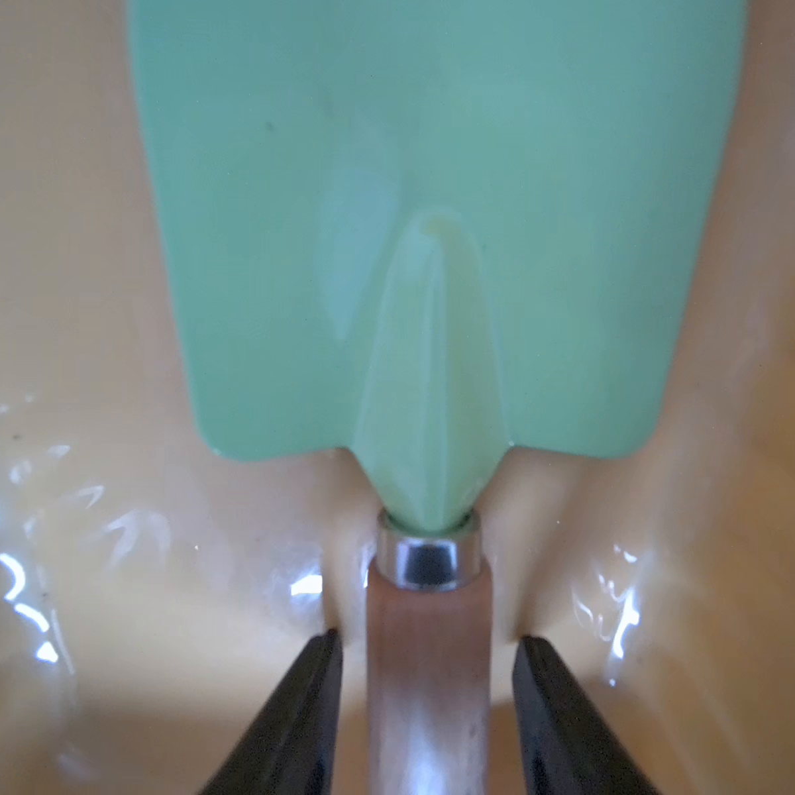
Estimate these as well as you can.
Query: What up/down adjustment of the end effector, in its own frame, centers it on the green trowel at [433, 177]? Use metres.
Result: 0.086 m up.
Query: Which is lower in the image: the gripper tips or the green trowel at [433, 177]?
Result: The gripper tips.
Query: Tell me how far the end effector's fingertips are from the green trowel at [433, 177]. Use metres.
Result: 0.086 m.
